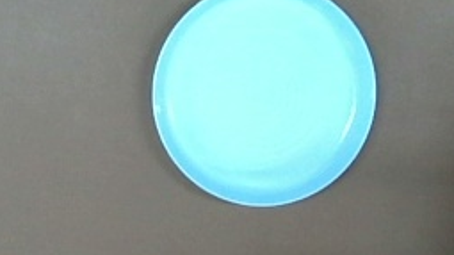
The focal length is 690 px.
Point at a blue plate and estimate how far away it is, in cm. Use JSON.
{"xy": [266, 88], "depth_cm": 58.5}
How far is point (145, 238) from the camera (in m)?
0.617
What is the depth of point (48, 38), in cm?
58.6
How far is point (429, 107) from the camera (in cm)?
59.7
